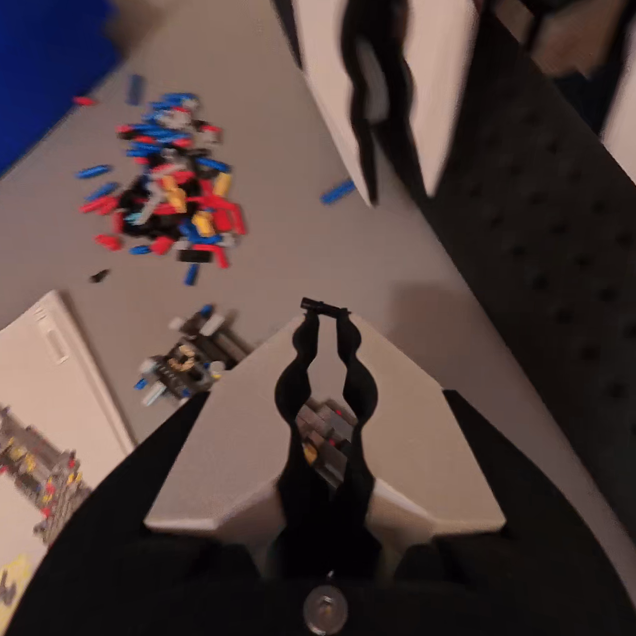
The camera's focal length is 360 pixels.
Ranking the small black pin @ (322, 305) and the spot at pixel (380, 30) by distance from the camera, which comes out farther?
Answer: The spot at pixel (380, 30)
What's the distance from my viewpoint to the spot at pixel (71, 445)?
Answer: Approx. 24.2 centimetres
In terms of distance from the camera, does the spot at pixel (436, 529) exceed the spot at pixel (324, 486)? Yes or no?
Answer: No
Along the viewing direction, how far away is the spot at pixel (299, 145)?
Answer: Approx. 26.9 centimetres
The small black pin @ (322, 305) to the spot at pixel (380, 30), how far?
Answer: Approx. 16.9 centimetres
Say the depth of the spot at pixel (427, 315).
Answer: Approx. 22.0 centimetres
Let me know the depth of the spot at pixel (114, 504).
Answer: Approx. 6.6 centimetres
